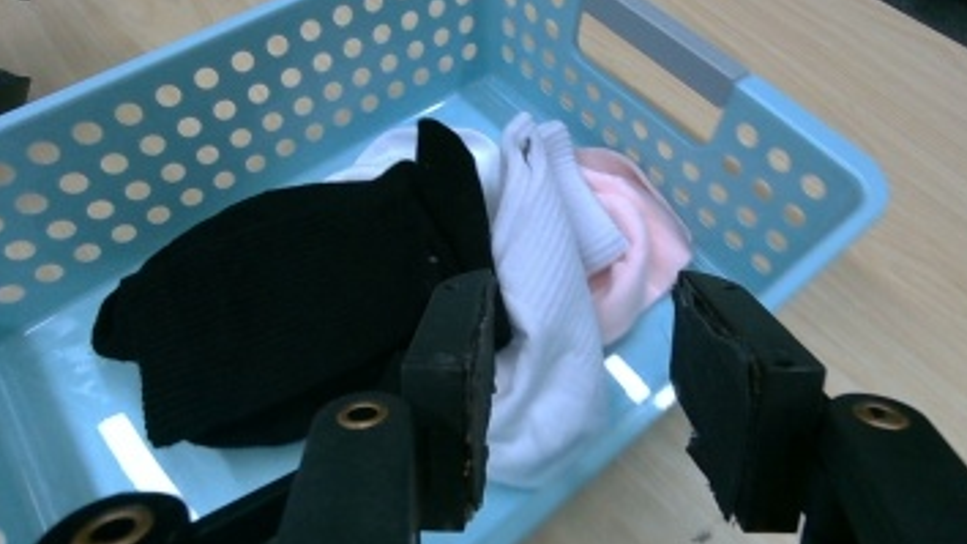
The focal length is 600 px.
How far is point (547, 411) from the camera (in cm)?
20.3
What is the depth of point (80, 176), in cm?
21.8
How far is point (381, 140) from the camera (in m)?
0.284
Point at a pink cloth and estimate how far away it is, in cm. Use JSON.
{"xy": [626, 288], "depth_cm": 23.5}
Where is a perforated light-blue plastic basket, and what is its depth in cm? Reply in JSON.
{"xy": [432, 34], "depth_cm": 28.2}
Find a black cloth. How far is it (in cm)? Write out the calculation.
Location: (266, 315)
Endpoints: (142, 387), (485, 205)
Size in the image = √((485 − 142)² + (387 − 205)²) = 388 px
Physical size ≈ 13.9 cm
Distance = focal length × physical size / size in the image = 600 × 13.9 / 388 = 21.5 cm
